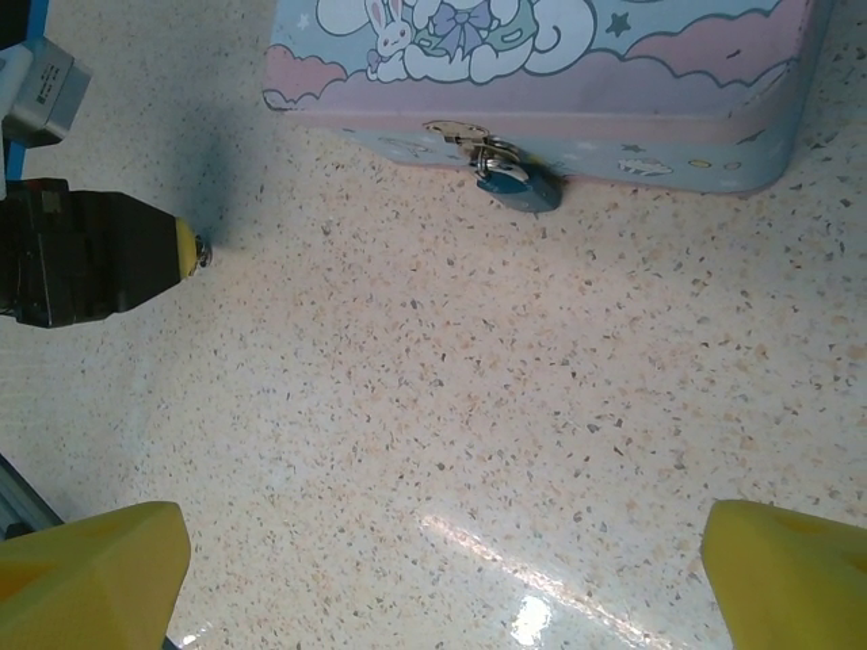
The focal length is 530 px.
closer to gripper tips (the pale blue tin near x=569, y=81, the padlock near x=519, y=186): pale blue tin
